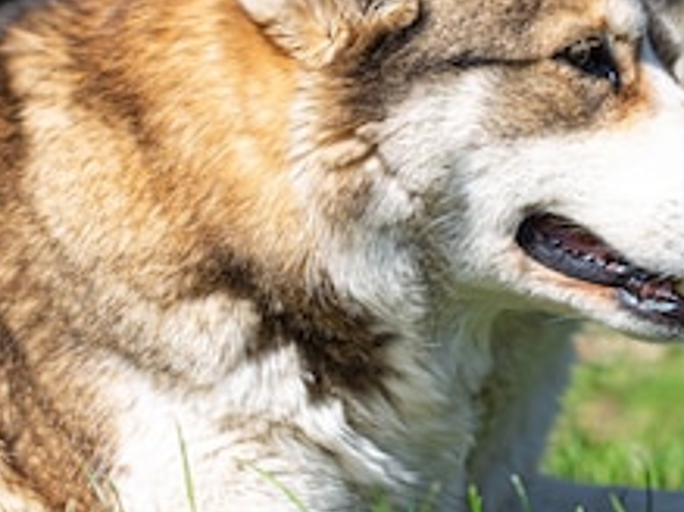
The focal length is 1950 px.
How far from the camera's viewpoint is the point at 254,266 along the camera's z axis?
3457mm

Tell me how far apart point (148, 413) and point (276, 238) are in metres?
0.38

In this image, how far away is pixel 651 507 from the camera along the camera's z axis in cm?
387

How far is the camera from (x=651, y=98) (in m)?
3.61

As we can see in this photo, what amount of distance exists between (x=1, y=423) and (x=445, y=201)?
2.90 feet

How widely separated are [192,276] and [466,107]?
0.57m

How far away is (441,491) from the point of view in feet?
12.1

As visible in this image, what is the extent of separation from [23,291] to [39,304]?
0.14 feet

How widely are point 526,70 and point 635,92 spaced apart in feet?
0.74

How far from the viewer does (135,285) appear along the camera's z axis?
138 inches

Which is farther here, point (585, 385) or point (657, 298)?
point (585, 385)

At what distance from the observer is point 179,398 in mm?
3442

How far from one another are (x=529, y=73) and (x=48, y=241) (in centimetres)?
93

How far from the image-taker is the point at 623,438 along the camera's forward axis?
543 cm

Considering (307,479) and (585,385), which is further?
(585,385)

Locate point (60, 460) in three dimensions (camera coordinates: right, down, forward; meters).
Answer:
(-0.50, 0.36, 3.47)

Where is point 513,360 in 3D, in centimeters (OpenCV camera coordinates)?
(33, 20, 377)

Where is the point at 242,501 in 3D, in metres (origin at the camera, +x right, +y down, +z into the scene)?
(-0.17, 0.42, 3.39)

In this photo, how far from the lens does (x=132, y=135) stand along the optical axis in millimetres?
3595

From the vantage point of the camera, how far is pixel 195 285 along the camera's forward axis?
137 inches
